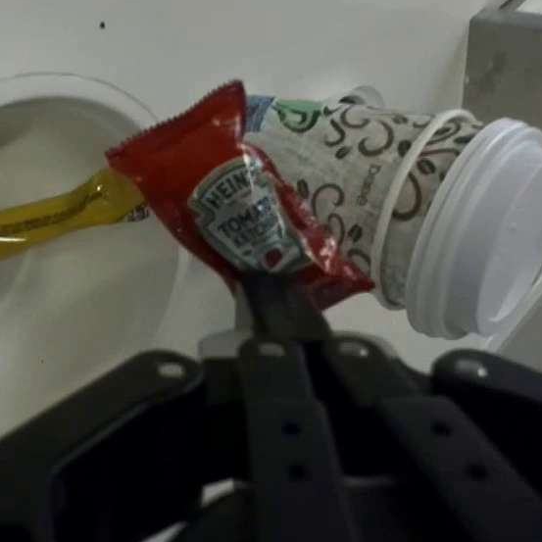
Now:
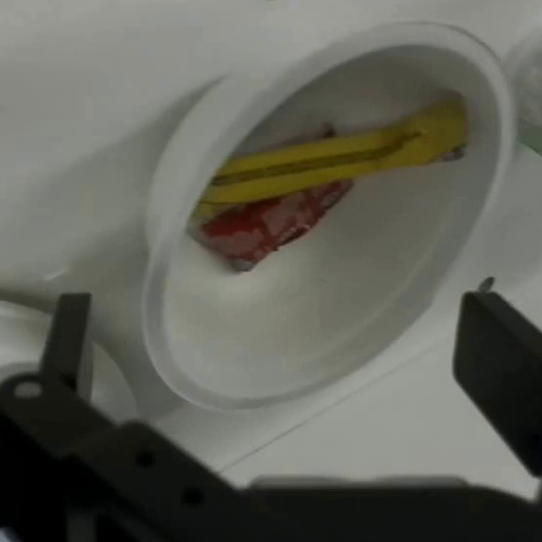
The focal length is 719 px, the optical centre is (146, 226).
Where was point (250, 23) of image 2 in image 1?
out of view
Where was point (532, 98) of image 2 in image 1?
hidden
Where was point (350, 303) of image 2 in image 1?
[73, 379]
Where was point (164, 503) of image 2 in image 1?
on the gripper
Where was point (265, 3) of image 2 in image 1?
out of view
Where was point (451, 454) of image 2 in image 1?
out of view
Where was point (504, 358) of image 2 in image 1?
on the gripper
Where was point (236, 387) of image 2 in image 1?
out of view
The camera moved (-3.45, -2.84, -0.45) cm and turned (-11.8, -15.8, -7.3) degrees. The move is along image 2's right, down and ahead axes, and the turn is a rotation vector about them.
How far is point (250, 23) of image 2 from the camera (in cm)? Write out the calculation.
Same point in image 1: out of view, so can't triangulate
Estimated depth: about 23.4 cm
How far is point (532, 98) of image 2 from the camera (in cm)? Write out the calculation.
Same point in image 1: hidden, so can't triangulate
Estimated depth: about 29.5 cm
